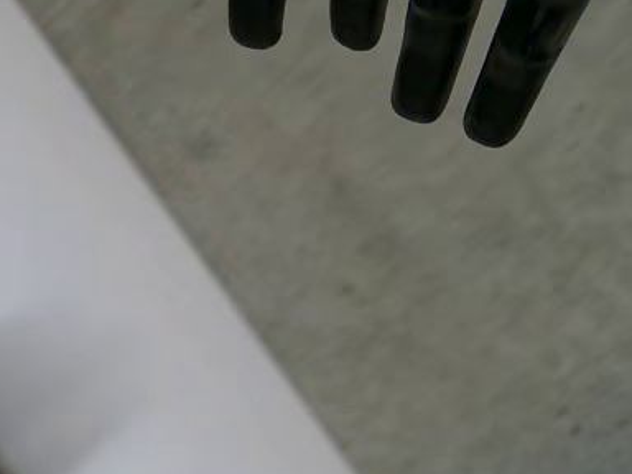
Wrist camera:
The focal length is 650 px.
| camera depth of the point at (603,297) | 61.3 centimetres. |
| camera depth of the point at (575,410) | 63.2 centimetres. |
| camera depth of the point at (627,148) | 59.2 centimetres. |
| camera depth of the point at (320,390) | 67.1 centimetres. |
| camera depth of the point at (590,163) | 59.8 centimetres. |
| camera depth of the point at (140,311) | 50.4 centimetres. |
